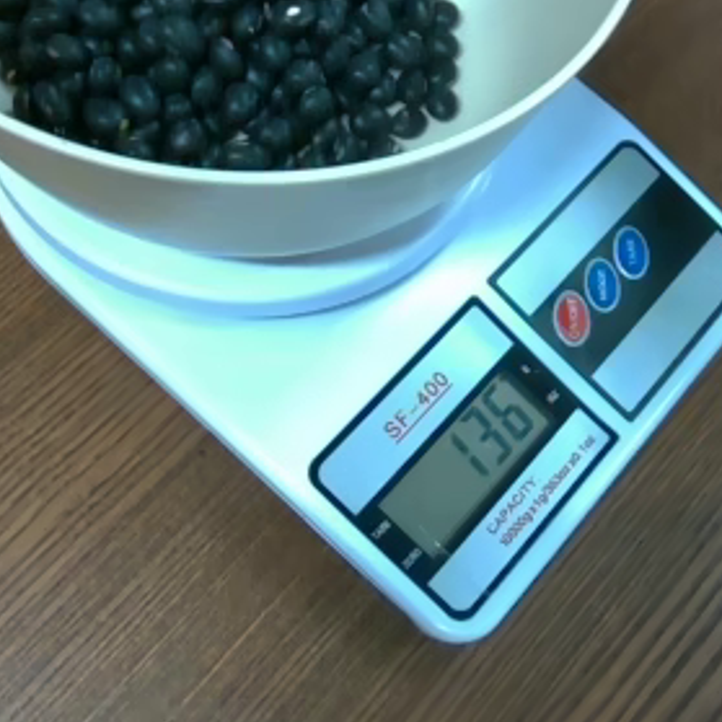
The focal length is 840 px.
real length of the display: 5.0 cm
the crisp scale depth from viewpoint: 22.3 cm
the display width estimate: 2.0 cm
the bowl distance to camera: 20.5 cm
